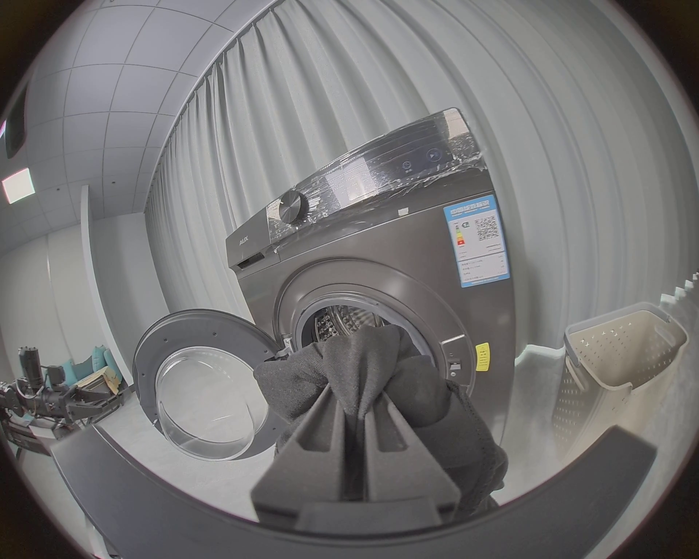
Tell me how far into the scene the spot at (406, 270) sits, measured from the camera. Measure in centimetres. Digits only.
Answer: 27
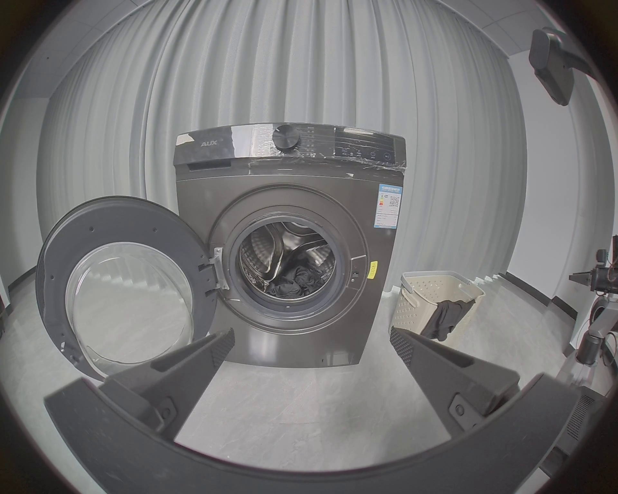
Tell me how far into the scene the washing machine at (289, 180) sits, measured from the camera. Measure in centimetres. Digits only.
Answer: 37
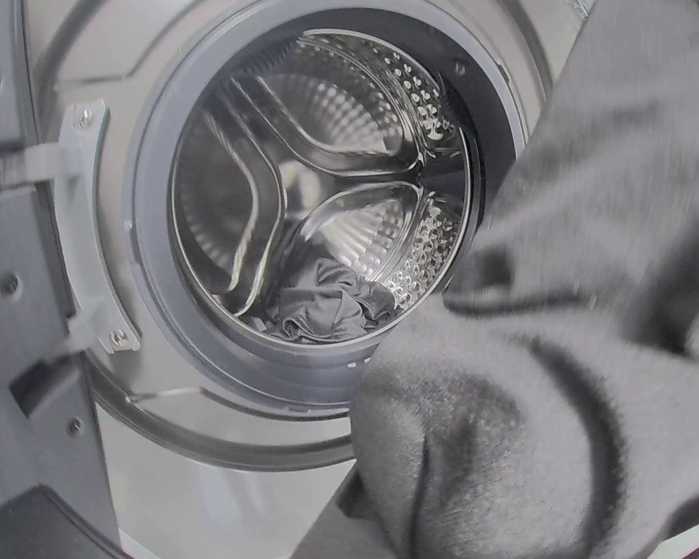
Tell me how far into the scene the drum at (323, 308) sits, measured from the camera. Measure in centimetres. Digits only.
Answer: 34
